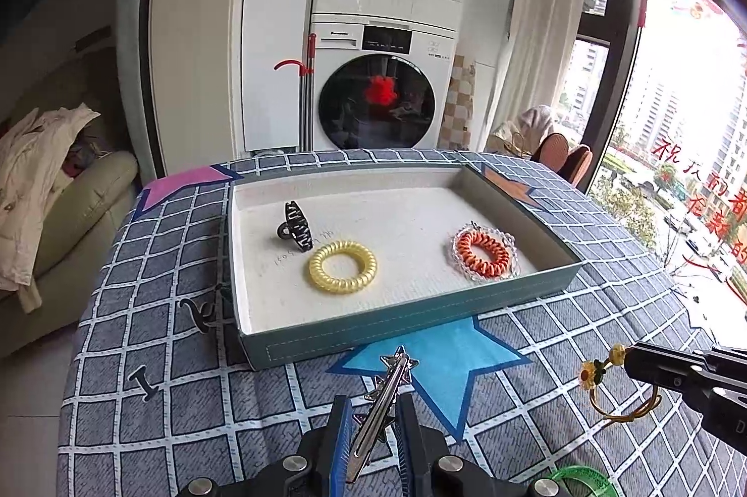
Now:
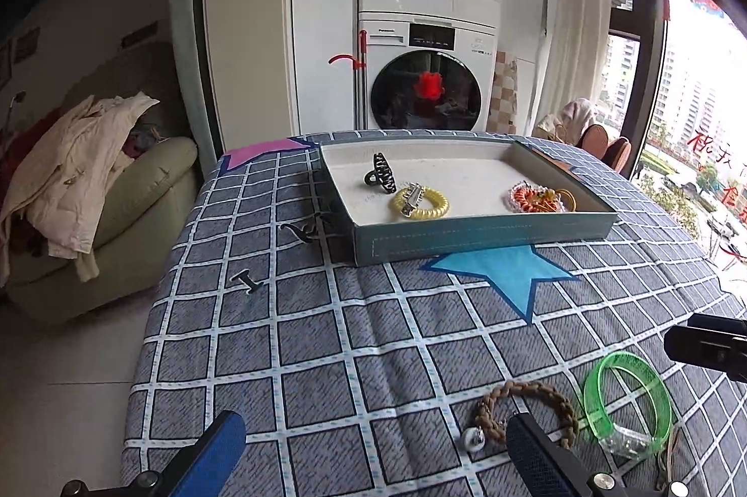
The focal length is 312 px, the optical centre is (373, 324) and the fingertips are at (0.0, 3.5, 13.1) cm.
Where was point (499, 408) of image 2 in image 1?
out of view
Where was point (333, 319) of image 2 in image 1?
[227, 447]
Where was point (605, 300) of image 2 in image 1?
[559, 385]
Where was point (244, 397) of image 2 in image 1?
out of view
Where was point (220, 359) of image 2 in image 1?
[125, 483]
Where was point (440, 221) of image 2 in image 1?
[350, 315]
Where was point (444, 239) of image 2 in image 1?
[357, 333]
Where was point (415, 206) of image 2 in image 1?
[330, 275]
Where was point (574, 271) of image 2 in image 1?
[524, 350]
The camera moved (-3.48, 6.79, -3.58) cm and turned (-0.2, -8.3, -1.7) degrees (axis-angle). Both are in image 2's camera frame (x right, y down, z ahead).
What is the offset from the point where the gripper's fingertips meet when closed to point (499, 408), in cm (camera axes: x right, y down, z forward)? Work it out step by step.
In image 1: out of view, so can't triangulate
Depth by eye: about 15.5 cm
Right of the camera: about 6.8 cm
Down from the camera: about 4.6 cm
From the fingertips = (right, down, depth) - fingertips = (6.8, 4.6, 15.5) - (0.0, 3.5, 13.1) = (6.8, 1.1, 2.4) cm
Between the fingers? no
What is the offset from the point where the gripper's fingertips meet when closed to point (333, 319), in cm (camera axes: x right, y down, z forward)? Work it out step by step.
In image 1: (227, 447)
Lens distortion: too large to triangulate
Depth by eye: about 19.4 cm
Right of the camera = (x - centre x) * depth / focal length = (333 - 373) * 19.4 / 312 = -2.5 cm
Down from the camera = (y - centre y) * depth / focal length = (319 - 324) * 19.4 / 312 = -0.3 cm
From the fingertips = (right, down, depth) - fingertips = (-2.5, -0.3, 19.4) - (0.0, 3.5, 13.1) = (-2.5, -3.8, 6.3) cm
Between the fingers? no
